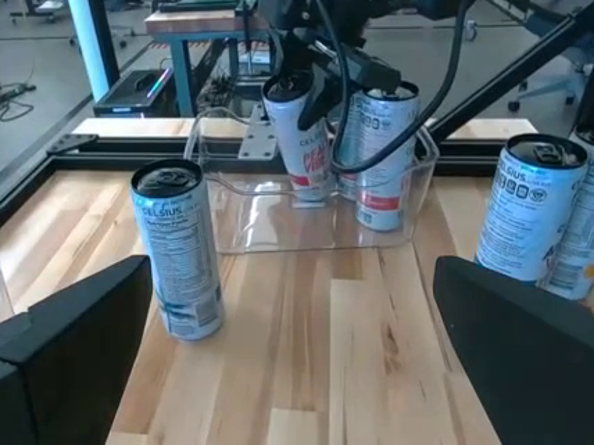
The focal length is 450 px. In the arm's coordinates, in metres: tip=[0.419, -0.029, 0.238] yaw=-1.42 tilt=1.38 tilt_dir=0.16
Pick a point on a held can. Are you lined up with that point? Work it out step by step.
Held can: at (300, 140)
Spot straight below the gripper: below the image
Error right in the image ≈ 0.027 m
Error up in the image ≈ 0.365 m
Image right, in the arm's axes = (cos(yaw), sin(yaw)) = (cos(-1.42), sin(-1.42)) = (0.150, -0.989)
Image up, in the arm's axes = (-sin(yaw), cos(yaw)) = (0.989, 0.150)
Move = error right × image right + error up × image up = 0.027 × (0.150, -0.989) + 0.365 × (0.989, 0.150) = (0.365, 0.028) m
New position = tip + move = (0.419, -0.029) + (0.365, 0.028) = (0.784, -0.001) m
Length of the move = √(0.365² + 0.028²) = 0.366 m
Lined up (within 0.02 m)? 0.366 ≥ 0.02, so no
